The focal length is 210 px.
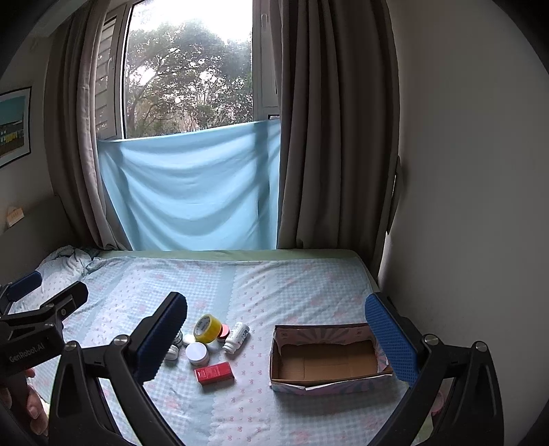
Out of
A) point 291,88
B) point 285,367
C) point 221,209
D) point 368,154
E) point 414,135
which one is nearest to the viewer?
point 285,367

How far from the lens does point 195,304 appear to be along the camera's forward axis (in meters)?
0.742

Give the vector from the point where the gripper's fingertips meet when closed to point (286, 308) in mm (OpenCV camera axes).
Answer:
(42, 230, 593)

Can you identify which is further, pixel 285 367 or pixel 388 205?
pixel 388 205

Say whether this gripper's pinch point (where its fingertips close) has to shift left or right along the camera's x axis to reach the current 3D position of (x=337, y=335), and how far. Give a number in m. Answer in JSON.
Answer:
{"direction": "right", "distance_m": 0.183}

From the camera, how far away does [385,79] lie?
0.643 meters

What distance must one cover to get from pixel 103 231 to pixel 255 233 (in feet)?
3.213

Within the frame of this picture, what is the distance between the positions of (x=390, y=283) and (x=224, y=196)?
1025mm

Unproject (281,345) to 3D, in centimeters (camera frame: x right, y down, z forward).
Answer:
(2.3, 33.9, 57.6)

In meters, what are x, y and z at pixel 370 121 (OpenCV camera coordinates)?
(0.432, -0.508, 0.770)

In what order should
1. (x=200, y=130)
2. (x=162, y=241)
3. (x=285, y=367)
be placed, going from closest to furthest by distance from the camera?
1. (x=285, y=367)
2. (x=200, y=130)
3. (x=162, y=241)

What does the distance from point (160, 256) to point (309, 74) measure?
1.138 metres

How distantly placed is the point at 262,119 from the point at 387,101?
0.631 meters

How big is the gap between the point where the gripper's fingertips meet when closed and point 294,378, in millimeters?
511

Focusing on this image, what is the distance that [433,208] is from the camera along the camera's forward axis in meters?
0.608

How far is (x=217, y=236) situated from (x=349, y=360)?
102.2 cm

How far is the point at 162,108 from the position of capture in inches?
36.61

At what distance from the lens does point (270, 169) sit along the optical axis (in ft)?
3.589

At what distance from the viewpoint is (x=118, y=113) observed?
0.877 metres

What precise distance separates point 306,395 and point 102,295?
96.9 cm

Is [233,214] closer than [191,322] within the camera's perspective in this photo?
No

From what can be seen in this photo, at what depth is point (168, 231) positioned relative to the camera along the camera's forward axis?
49.29 inches

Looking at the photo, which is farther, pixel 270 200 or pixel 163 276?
pixel 270 200

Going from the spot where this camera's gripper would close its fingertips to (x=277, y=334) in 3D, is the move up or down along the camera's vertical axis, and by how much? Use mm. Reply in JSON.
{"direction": "down", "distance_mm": 244}

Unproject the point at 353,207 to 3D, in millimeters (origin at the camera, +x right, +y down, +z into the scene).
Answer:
(398, -139, 993)

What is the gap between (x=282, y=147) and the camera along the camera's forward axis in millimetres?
861

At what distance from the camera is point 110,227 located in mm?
1040
